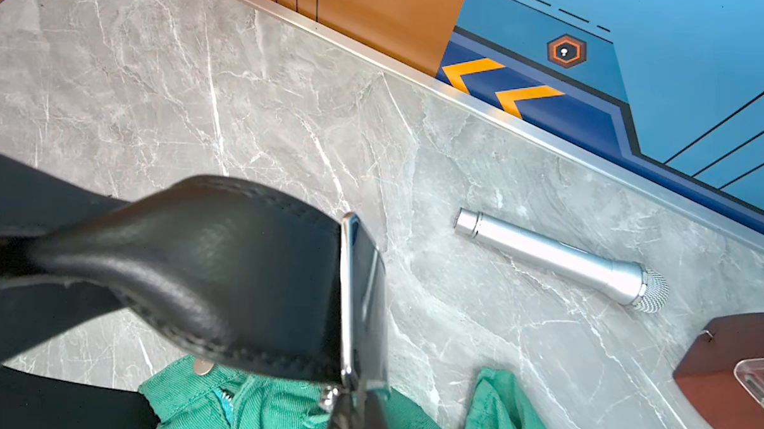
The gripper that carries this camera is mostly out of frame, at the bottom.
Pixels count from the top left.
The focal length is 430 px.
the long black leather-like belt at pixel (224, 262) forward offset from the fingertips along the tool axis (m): 0.007
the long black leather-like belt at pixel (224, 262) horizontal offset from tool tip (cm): 2.8 left
